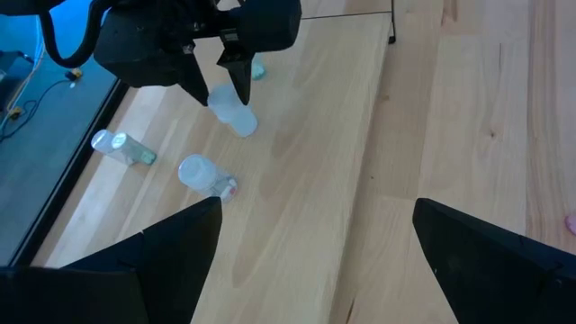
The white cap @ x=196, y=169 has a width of 4 cm.
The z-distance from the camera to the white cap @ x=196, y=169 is 28 cm.
